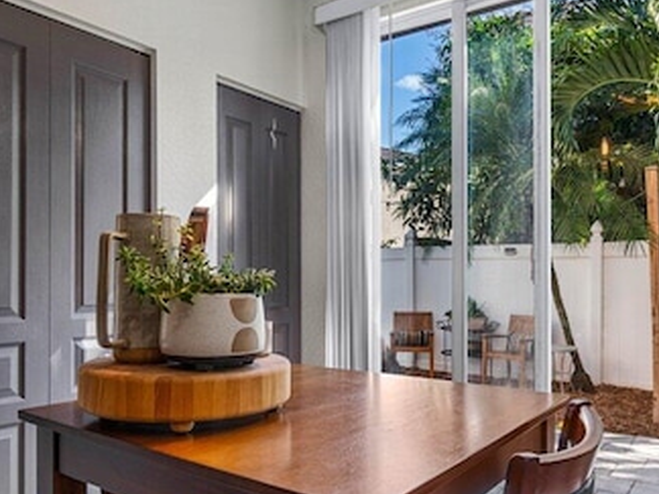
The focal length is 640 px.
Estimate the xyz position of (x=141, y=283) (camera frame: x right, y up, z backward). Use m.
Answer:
(-0.31, -0.06, -1.06)

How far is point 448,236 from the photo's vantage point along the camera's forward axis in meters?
3.03

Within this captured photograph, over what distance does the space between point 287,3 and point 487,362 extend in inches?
81.2

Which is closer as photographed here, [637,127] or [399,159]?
[399,159]

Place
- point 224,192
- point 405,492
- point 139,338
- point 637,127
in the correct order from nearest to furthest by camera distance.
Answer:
point 405,492, point 139,338, point 224,192, point 637,127

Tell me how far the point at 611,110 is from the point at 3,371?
13.8ft

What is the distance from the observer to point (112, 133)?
99.6 inches

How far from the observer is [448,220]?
9.96 ft

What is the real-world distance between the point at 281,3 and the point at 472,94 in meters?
1.11

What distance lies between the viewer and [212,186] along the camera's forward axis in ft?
9.48

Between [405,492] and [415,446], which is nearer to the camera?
[405,492]

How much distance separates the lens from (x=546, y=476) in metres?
0.80

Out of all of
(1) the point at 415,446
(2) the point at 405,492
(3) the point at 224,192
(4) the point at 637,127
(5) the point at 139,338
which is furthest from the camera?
(4) the point at 637,127

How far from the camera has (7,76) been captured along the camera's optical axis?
2.19 metres

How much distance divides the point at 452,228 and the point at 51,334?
5.76 ft

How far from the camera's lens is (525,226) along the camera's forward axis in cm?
278

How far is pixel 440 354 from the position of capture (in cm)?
310

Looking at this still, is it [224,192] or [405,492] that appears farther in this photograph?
[224,192]

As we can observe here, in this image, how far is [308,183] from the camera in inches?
135

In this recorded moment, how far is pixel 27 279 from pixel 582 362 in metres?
4.38

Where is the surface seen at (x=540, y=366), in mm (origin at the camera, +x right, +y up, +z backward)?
(913, -524, -2732)

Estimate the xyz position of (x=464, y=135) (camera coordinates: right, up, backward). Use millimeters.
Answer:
(616, 497, -2978)

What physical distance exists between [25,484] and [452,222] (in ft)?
6.68
